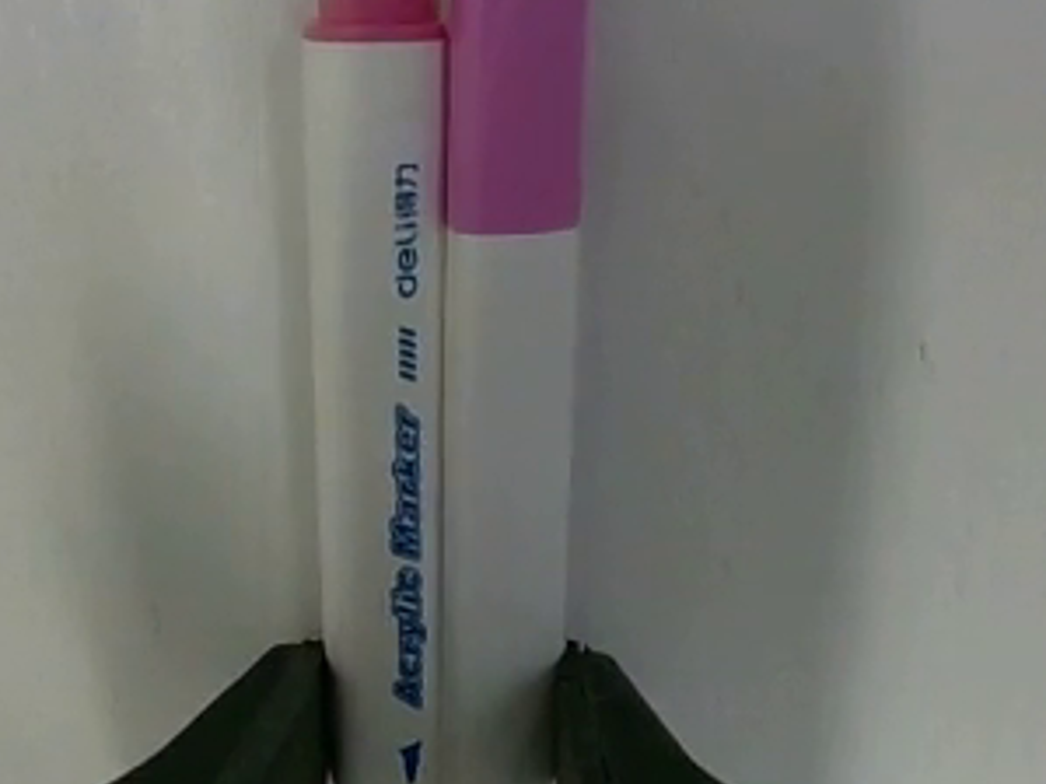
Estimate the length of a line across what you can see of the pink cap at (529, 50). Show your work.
True size ~ 1.2 cm
Edge pixels: (449, 48), (585, 53)
Apparent size = sqrt((585 - 449)**2 + (53 - 48)**2) = 136 px
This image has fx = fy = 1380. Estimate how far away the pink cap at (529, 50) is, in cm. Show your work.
Distance = focal length * true size / apparent size = 1380 * 1.2 / 136 = 12.2 cm
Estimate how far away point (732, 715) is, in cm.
15.3
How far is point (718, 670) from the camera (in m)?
0.15
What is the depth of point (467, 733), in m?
0.14
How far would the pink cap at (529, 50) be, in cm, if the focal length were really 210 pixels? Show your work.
Distance = focal length * true size / apparent size = 210 * 1.2 / 136 = 1.9 cm
